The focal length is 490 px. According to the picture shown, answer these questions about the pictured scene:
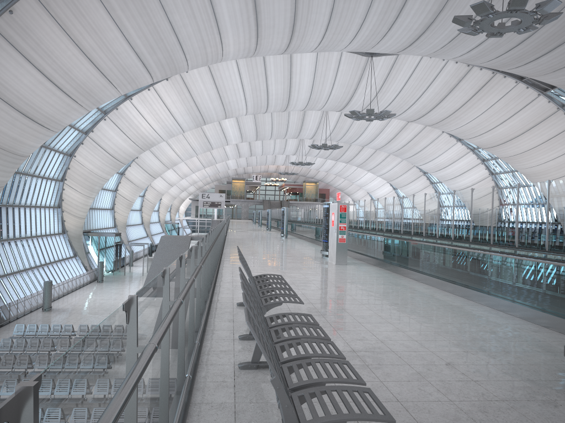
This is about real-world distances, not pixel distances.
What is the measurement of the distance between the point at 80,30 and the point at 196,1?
5.35 meters

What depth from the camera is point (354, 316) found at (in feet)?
22.5

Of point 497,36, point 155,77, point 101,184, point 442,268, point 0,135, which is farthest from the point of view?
point 101,184

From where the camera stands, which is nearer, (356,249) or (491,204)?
(491,204)

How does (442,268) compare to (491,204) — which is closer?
(442,268)

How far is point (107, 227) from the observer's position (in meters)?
57.2

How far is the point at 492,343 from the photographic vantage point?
18.3ft

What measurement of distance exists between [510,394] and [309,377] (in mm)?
2084

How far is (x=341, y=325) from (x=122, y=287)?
3725 centimetres

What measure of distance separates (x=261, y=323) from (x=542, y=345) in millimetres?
3989

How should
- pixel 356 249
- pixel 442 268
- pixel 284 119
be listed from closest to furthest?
pixel 442 268 < pixel 356 249 < pixel 284 119

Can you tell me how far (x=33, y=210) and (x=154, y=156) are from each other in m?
23.9

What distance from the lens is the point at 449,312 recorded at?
7.41 m

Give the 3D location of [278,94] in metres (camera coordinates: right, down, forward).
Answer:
(-0.36, -10.25, 42.76)

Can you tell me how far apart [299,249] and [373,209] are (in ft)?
11.4

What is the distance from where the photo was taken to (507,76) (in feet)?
131

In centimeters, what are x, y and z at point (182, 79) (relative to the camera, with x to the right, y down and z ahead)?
(-782, -1038, 3842)

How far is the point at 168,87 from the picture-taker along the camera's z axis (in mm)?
38702

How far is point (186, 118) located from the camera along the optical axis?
140 feet

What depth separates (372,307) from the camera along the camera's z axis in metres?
7.62

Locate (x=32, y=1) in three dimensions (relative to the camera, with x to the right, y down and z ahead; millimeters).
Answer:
(-10259, -8649, 20105)

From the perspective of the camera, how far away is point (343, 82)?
4185 cm

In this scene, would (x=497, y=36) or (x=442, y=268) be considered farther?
(x=497, y=36)
